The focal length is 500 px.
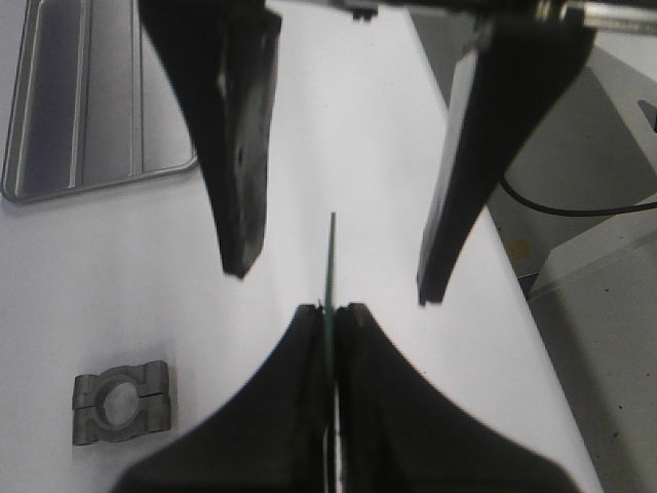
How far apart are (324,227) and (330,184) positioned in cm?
3.4

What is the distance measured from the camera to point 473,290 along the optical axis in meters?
0.307

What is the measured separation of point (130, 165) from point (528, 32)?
325 millimetres

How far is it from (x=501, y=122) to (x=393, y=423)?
7.3 cm

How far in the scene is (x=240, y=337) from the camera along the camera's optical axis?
0.306m

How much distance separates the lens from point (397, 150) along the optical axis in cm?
35.9

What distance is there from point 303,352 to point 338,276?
0.226 m

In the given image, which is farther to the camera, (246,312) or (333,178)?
(333,178)

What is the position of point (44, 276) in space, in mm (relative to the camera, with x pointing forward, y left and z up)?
(336, 189, -35)

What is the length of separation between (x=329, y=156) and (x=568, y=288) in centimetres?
54.3

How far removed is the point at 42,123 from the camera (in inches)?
15.59

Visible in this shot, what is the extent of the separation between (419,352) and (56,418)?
213 mm

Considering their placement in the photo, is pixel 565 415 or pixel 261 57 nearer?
pixel 261 57

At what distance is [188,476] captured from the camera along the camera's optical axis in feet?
0.174

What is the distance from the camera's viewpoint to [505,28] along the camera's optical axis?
0.103m

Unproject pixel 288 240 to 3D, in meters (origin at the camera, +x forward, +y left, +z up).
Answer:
(0.334, 0.027, -0.011)

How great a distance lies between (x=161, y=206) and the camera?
35.4 centimetres

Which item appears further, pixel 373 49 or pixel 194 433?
pixel 373 49

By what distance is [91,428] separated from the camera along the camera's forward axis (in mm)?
280

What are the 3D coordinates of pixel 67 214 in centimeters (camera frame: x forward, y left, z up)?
(35.8, 18.5, 0.7)

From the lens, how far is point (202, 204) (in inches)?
13.87

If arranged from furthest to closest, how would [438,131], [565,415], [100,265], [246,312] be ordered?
[438,131] > [100,265] > [246,312] > [565,415]

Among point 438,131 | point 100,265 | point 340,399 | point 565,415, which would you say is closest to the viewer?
point 340,399
